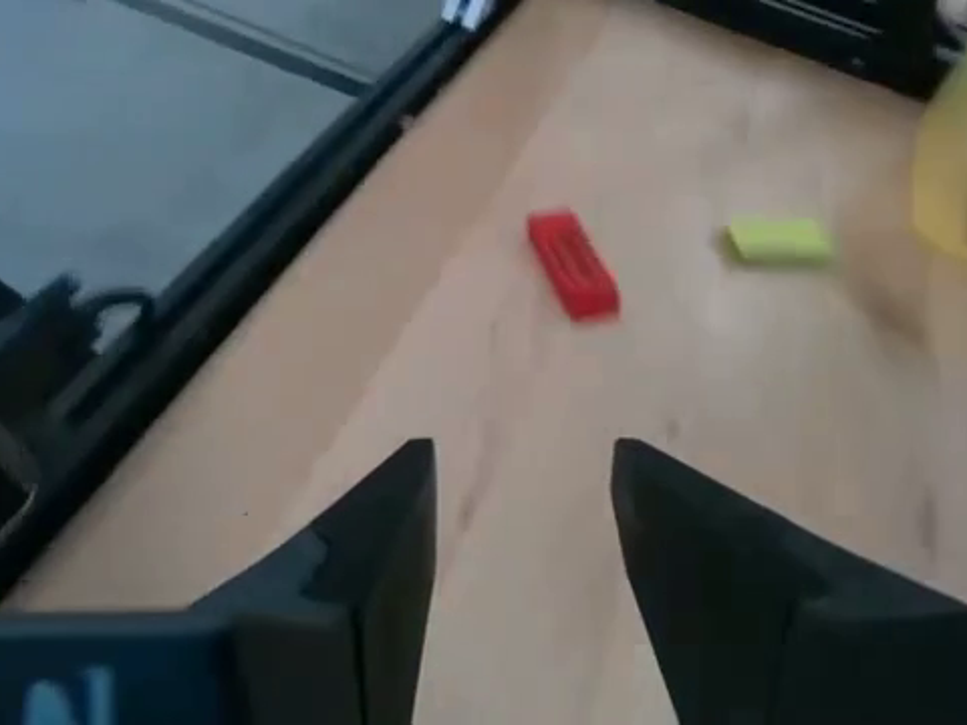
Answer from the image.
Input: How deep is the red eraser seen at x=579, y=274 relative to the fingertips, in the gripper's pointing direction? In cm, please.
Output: ~13cm
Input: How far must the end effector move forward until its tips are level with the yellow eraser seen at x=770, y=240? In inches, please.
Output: ~7in
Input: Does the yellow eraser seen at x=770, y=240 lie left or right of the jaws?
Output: right
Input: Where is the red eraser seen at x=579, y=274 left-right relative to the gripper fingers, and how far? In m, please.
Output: right by 0.03m
